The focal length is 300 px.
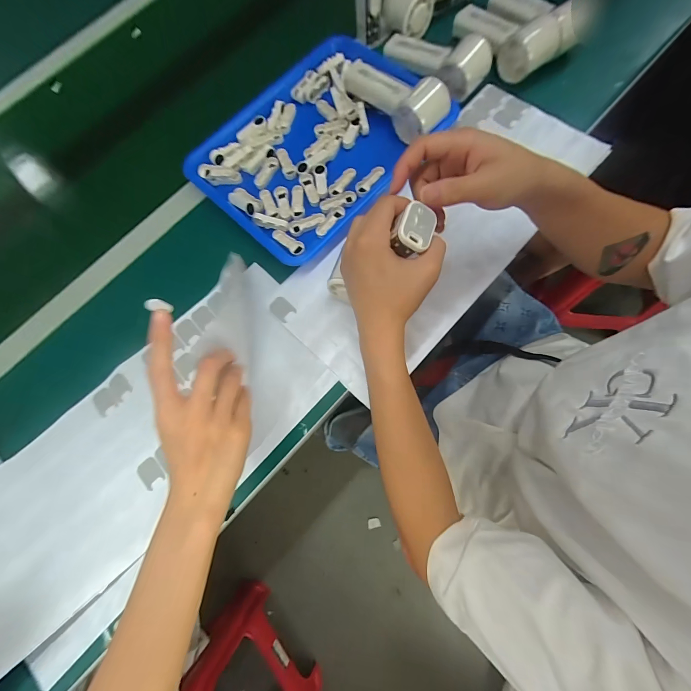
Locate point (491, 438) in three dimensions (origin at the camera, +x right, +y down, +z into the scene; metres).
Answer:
(0.209, 0.132, 0.432)

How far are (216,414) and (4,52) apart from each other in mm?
1310

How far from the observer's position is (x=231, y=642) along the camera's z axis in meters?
0.747

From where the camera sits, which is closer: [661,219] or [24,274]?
[661,219]

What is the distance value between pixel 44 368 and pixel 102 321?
9.6 centimetres

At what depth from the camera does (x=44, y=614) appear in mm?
303

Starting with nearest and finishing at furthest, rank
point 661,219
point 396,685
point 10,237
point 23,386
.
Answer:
point 661,219 → point 23,386 → point 10,237 → point 396,685

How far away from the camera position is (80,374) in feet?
1.479

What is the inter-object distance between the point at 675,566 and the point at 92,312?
0.647 m

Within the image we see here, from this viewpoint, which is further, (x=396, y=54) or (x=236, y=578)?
(x=236, y=578)

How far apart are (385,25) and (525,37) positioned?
22.1cm

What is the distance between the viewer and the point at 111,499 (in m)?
0.342

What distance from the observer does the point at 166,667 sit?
20.6cm

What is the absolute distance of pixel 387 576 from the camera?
983mm

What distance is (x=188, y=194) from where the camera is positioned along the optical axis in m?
0.429

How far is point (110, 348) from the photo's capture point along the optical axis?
1.544 feet

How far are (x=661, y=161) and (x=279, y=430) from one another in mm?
811

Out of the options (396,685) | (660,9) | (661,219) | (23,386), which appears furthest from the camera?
(396,685)

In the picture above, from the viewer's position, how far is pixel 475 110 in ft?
1.457

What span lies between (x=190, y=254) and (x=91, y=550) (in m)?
0.390

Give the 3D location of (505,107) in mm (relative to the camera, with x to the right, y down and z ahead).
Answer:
(233, -346, 440)

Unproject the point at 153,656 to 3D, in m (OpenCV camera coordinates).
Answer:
(-0.129, 0.210, 0.203)

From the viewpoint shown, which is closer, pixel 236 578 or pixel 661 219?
pixel 661 219
